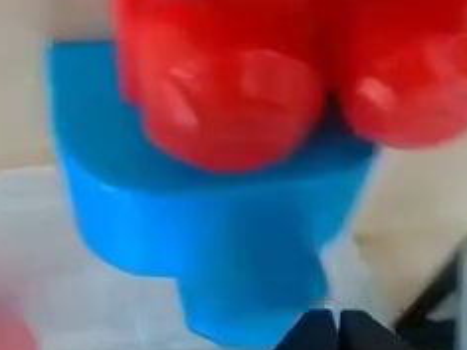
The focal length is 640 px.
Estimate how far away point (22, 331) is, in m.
0.216
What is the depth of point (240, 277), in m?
0.116
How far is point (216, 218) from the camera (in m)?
0.110
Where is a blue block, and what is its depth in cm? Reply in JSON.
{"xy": [230, 234], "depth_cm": 11.4}
